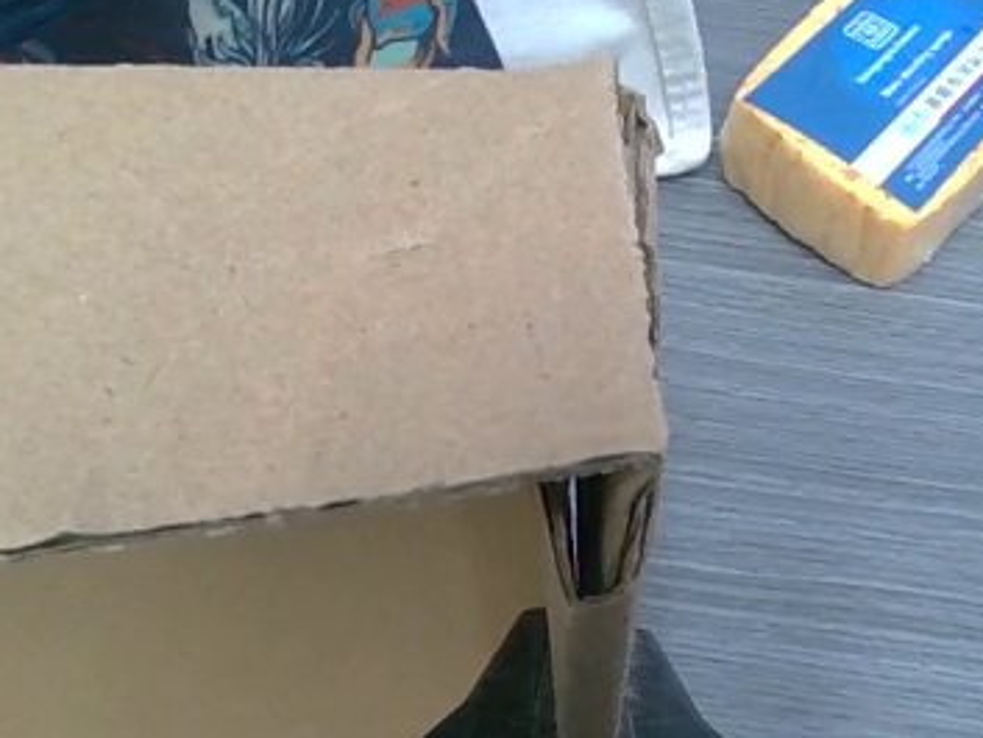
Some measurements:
how far to the box located at column 171, row 413 from the fingertips
Measure in millimetres. Number only. 78
